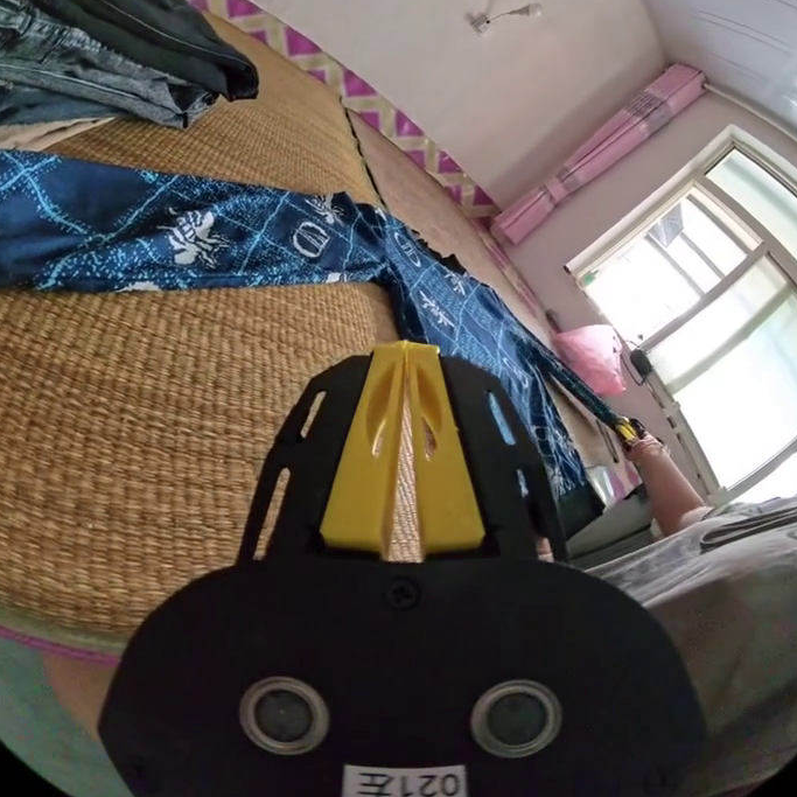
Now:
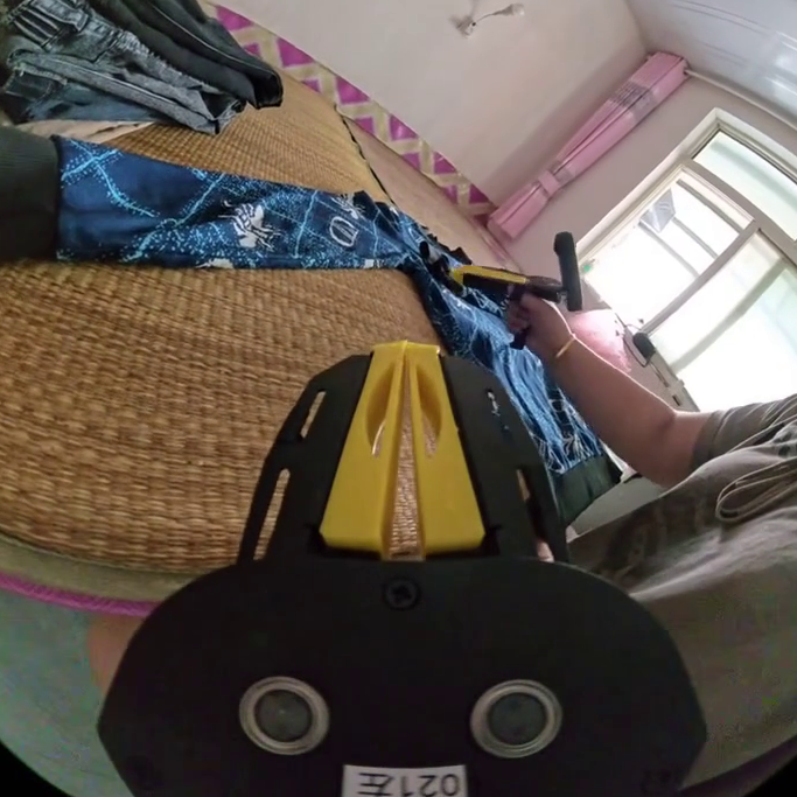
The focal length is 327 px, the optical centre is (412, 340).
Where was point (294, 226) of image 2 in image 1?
[248, 236]
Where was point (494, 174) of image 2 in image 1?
[500, 177]
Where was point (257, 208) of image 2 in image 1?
[206, 215]
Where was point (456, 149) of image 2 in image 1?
[463, 149]
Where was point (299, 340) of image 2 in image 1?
[223, 377]
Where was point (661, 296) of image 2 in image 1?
[663, 314]
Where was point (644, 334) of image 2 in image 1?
[643, 351]
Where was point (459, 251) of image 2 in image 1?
[451, 258]
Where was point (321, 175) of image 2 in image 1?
[301, 173]
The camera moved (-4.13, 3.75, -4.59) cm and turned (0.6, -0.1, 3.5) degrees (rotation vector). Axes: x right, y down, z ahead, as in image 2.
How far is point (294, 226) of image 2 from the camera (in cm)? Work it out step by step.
Match in image 1: (248, 236)
Lens distortion: too large to triangulate
Depth by eye ≈ 36.0 cm
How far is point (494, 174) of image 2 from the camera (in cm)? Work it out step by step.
Match in image 1: (500, 177)
Lens distortion: too large to triangulate
Depth by eye ≈ 241.2 cm
